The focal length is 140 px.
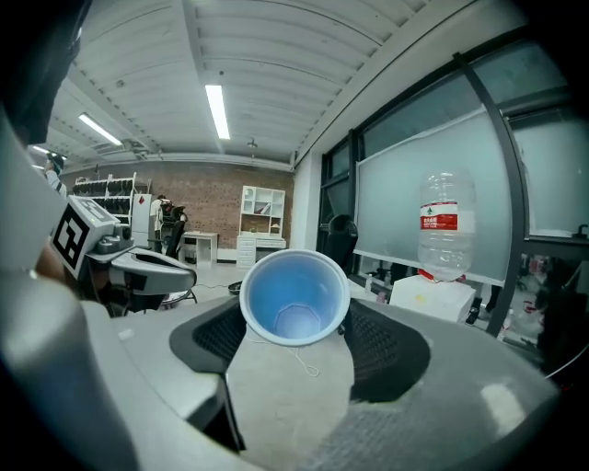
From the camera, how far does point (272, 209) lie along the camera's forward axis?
3.252 m

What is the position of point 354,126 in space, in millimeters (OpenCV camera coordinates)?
(883, -1546, 1645)

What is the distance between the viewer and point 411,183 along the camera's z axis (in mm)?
1016

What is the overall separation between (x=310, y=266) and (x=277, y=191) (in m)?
3.338

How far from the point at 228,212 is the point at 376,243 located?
308.7 centimetres

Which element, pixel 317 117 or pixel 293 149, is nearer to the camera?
pixel 317 117

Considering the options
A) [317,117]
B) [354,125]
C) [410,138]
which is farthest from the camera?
[317,117]

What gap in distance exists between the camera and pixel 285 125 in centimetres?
211.7

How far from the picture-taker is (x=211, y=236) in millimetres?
2636

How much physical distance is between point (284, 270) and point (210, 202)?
3579mm

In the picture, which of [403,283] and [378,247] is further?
[378,247]

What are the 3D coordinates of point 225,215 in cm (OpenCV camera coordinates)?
(-165.3, -40.2, 311.8)

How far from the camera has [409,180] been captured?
1.044 m

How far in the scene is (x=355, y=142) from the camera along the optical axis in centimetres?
171.3

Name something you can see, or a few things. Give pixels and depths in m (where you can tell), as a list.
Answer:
- dispenser [433, 299]
- cup [295, 297]: 0.105 m

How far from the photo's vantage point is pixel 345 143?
201.6cm

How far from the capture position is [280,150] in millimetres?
2985

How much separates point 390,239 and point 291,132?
8.122 feet
